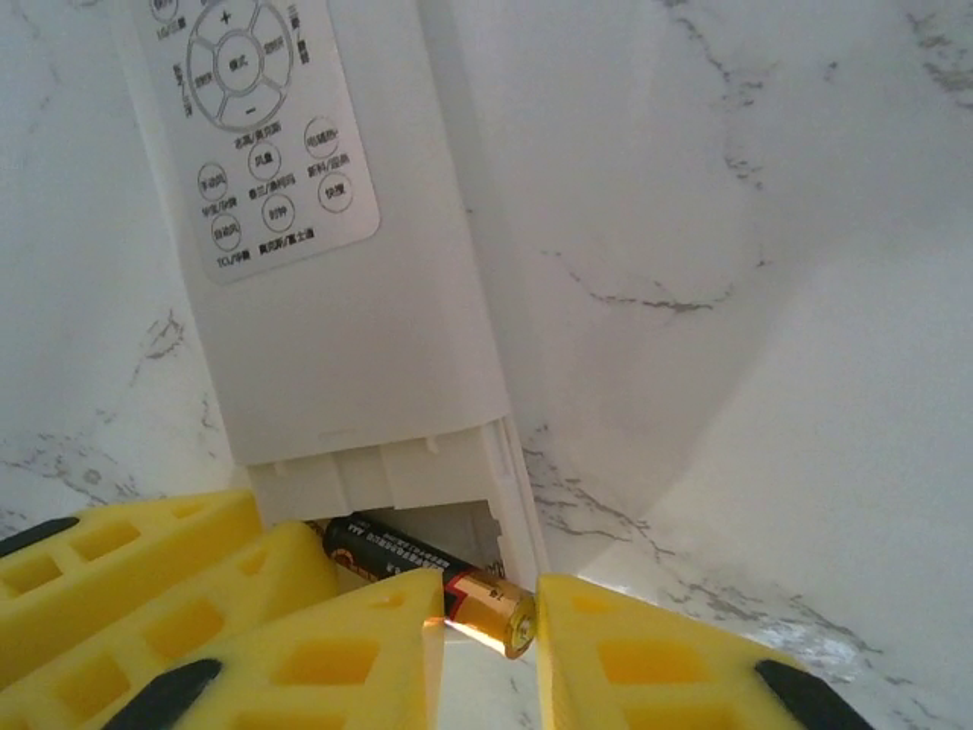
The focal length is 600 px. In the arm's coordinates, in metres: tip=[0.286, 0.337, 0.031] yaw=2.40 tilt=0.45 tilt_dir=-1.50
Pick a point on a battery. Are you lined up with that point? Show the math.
Battery: at (393, 549)
Where the gripper would land: (492, 597)
Gap right in the image ~ -0.020 m
Gap up in the image ~ 0.003 m
Image right, in the arm's axes = (cos(yaw), sin(yaw)) = (cos(2.40), sin(2.40)) = (-0.737, 0.675)
Image up, in the arm's axes = (-sin(yaw), cos(yaw)) = (-0.675, -0.737)
Move = gap right * image right + gap up * image up = -0.020 * (-0.737, 0.675) + 0.003 * (-0.675, -0.737) = (0.013, -0.016) m
Target = tip + move = (0.286, 0.337) + (0.013, -0.016) = (0.299, 0.321) m
Distance to move = sqrt(0.013**2 + (-0.016)**2) = 0.021 m
Lined up (within 0.02 m)? 0.021 >= 0.02, so no
